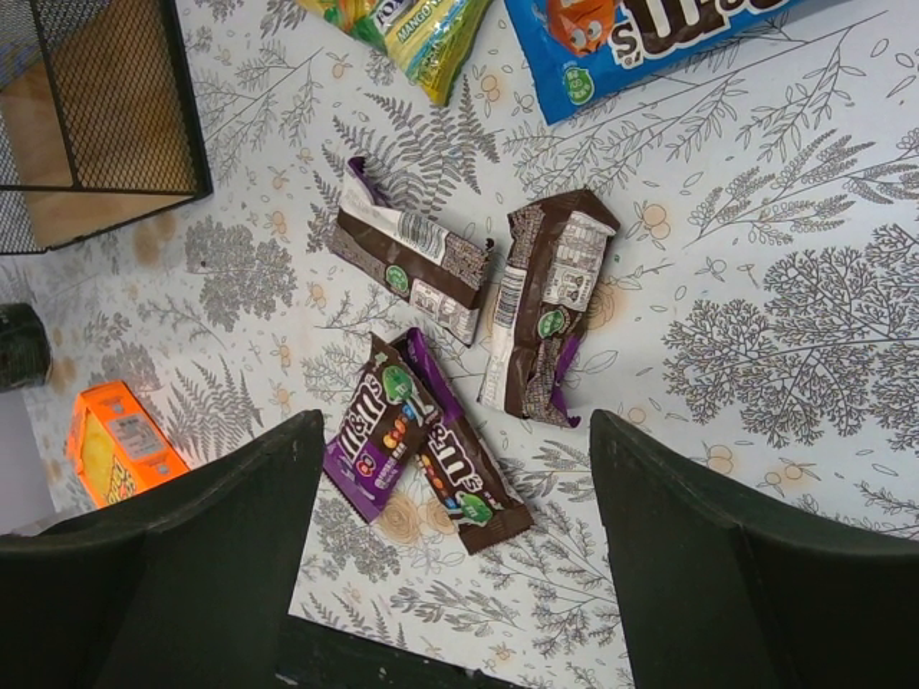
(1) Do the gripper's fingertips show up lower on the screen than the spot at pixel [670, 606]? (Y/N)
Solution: N.
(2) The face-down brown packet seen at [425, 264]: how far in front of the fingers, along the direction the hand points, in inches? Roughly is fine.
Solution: 6 in.
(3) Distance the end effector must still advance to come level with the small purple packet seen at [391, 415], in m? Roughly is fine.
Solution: 0.11 m.
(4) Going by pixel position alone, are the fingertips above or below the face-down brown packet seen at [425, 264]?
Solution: Below.
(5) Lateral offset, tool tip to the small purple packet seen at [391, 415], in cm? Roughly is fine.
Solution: Left by 4 cm.
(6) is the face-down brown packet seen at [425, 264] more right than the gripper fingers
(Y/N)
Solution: N.
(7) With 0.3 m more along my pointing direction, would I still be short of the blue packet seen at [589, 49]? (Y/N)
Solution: N.
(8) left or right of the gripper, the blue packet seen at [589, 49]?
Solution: Right.
